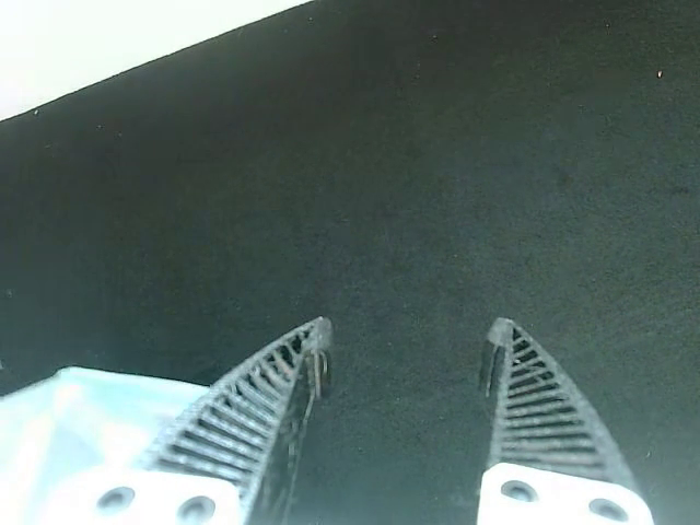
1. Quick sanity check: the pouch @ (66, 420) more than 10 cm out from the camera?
Yes
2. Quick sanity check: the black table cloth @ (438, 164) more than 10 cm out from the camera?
Yes
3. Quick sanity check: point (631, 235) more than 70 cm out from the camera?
No
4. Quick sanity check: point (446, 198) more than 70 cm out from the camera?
No
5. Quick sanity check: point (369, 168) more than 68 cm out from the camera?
No
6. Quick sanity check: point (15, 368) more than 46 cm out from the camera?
No
